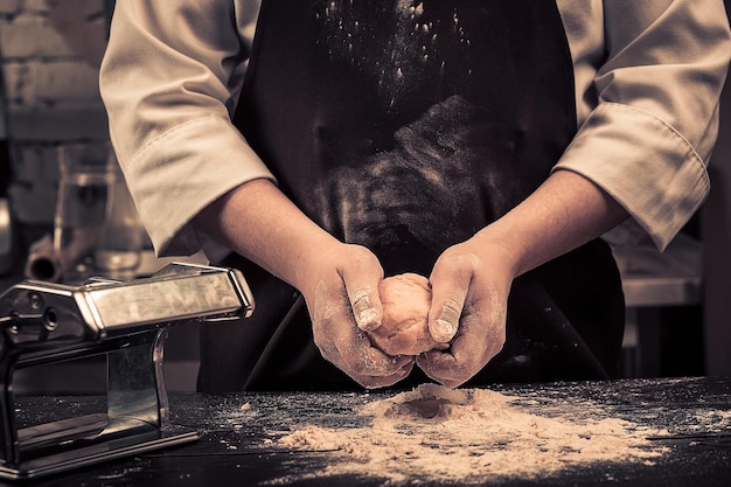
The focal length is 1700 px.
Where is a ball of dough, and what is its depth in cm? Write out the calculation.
Pixel: (404, 315)
Edge pixels: (402, 354), (406, 273)
Apparent size = sqrt((406 - 402)^2 + (354 - 273)^2) = 81 px
Real size: about 8.0 cm
Distance from the camera = focal length * real size / apparent size = 1700 * 8.0 / 81 = 167.9 cm
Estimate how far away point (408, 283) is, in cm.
173.8
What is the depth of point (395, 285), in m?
1.726
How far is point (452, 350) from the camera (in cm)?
169.3
